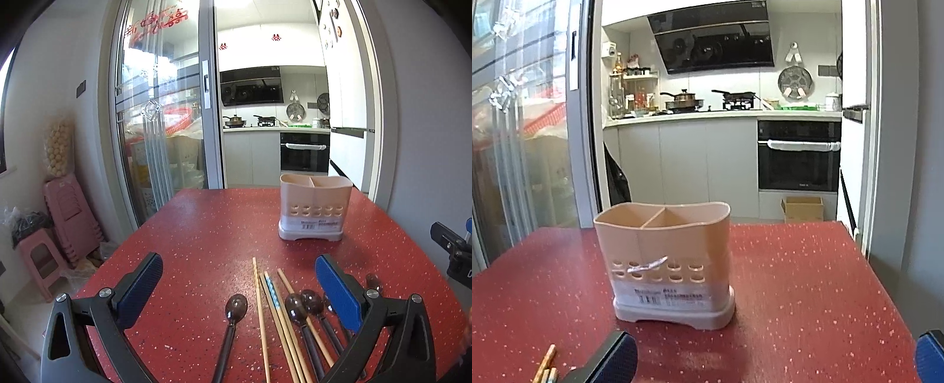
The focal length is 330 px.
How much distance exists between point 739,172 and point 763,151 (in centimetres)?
21.3

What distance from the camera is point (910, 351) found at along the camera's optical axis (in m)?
0.266

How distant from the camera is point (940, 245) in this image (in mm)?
483

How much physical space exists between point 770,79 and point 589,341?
2.363 meters

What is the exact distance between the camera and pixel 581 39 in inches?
27.41

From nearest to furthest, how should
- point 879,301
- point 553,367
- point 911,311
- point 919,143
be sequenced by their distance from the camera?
1. point 553,367
2. point 879,301
3. point 919,143
4. point 911,311

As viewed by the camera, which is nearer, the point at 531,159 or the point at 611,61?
the point at 531,159

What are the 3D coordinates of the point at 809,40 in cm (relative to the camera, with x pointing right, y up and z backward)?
(69.6, 116.6, -223.0)

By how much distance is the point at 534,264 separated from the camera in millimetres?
578

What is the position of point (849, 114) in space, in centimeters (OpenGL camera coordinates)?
(46.1, 27.2, -102.2)

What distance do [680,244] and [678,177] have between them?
1964 millimetres

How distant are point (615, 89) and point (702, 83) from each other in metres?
0.713

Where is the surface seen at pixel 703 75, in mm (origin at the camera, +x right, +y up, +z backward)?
(-66, 924, -2534)

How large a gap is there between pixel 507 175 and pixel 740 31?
2013mm

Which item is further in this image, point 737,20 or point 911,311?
point 737,20

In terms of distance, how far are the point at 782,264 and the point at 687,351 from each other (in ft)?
0.773

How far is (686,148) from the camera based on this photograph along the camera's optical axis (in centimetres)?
221.3

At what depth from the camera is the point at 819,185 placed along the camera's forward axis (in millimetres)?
1986

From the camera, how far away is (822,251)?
21.00 inches

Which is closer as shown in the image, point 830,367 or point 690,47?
point 830,367

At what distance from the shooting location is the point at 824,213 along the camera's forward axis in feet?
6.573

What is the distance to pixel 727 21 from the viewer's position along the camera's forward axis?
2158 millimetres

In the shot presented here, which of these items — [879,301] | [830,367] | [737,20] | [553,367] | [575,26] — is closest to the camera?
[830,367]
